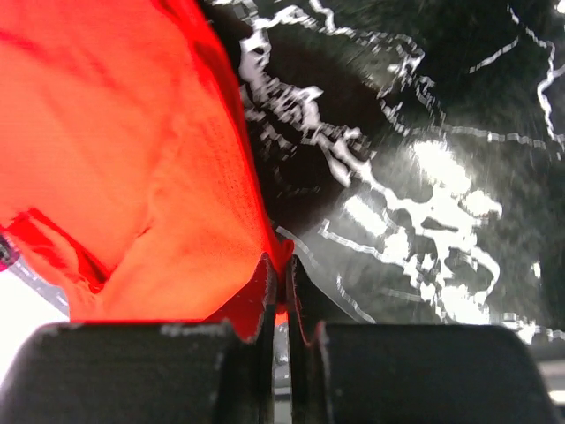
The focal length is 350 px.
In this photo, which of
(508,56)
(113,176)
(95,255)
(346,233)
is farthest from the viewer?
(95,255)

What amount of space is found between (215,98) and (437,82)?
10.4cm

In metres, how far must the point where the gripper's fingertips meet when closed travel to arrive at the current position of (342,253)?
0.076

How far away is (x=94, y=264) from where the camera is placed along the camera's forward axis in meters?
0.320

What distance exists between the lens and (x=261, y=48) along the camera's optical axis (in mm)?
156

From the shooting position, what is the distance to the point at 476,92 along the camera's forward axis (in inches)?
4.99

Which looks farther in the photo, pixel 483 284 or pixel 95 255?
pixel 95 255

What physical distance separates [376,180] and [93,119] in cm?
18.5

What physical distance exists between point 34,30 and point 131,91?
0.067 metres

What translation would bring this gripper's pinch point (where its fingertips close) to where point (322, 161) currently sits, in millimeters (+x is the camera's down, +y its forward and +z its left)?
(-48, 30, -21)

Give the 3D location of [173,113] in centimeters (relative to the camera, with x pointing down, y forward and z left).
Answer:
(-5.9, 19.8, 6.5)

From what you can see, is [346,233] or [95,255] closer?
[346,233]

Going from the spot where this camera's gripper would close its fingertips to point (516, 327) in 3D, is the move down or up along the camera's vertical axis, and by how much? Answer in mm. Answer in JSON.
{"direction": "down", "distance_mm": 41}

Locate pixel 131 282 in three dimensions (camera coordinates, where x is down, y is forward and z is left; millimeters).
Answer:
(57, 298, 134)

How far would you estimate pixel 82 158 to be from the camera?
247mm

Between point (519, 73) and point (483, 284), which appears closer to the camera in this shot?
point (519, 73)

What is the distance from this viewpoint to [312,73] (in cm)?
15.2

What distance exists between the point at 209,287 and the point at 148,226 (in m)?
0.064

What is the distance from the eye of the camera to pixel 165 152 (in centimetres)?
21.5

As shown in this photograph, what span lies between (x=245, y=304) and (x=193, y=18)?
0.137 m

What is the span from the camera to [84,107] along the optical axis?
0.723ft

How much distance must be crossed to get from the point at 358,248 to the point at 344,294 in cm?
5.0

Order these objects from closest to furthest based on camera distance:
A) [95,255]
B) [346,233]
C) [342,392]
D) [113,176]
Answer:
[342,392]
[346,233]
[113,176]
[95,255]

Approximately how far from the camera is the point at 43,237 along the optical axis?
0.318 m

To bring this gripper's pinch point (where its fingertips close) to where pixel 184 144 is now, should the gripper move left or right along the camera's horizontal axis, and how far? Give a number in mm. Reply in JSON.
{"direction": "left", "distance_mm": 59}

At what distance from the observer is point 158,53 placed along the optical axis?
7.05 inches

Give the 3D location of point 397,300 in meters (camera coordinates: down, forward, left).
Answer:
(0.054, 0.218, -0.071)
